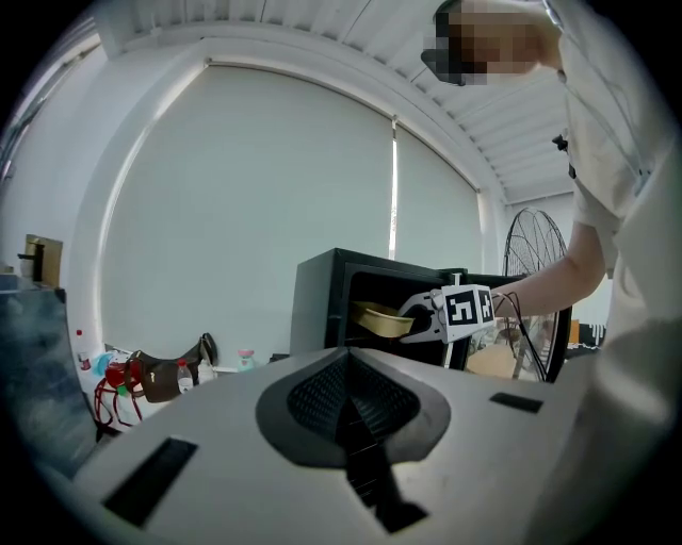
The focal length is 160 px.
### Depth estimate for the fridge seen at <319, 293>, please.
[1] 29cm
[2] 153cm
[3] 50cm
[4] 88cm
1

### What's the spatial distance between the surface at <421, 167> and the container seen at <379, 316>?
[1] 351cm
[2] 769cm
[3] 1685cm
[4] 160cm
4

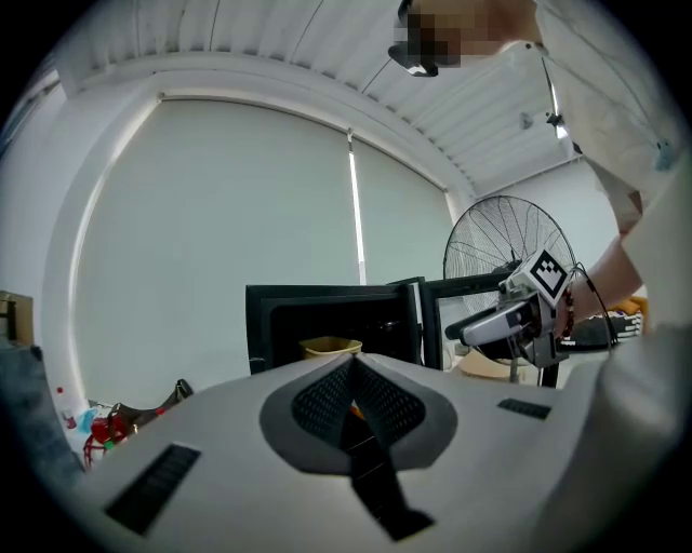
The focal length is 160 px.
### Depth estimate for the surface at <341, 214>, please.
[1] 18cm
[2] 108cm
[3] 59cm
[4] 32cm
2

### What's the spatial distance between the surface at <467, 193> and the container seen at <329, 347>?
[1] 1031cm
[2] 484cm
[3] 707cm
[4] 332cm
4

